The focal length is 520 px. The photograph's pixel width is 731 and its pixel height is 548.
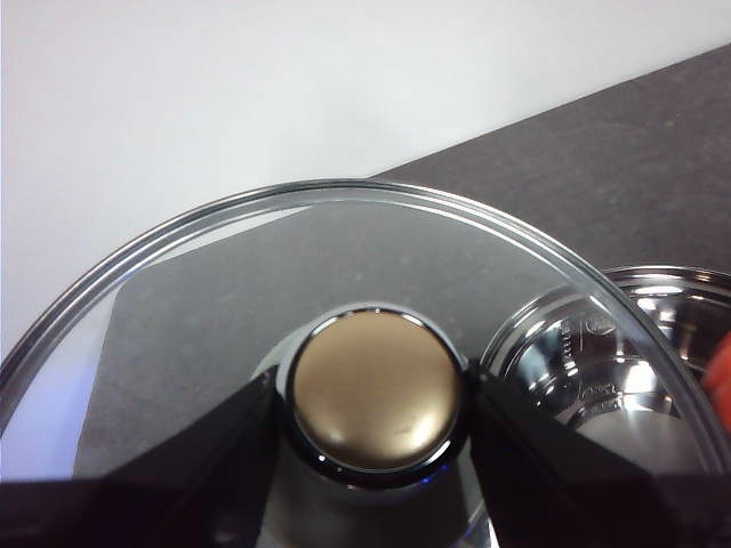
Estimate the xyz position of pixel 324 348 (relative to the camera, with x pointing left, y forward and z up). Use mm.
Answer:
(11, 112, -16)

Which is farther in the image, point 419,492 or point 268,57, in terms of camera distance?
point 268,57

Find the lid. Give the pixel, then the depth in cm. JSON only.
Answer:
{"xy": [342, 227], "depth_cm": 76.7}

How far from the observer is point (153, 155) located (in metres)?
0.732

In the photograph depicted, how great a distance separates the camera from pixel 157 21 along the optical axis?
0.625m

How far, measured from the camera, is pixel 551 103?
80.2 centimetres

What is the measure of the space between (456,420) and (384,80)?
27.20 inches

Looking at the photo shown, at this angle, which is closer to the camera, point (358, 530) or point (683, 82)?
point (358, 530)

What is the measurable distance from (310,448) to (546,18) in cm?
76.5

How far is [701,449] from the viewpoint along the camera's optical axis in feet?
0.503

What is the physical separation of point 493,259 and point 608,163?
0.233 m

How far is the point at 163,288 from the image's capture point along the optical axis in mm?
801

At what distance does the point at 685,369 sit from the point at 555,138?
67.1cm

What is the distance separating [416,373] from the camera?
10.9 cm

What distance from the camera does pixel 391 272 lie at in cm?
66.6

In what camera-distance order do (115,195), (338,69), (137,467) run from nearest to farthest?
(137,467) → (338,69) → (115,195)

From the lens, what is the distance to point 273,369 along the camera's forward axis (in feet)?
0.406

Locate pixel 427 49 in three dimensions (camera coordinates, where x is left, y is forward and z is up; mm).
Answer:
(-73, 712, 308)
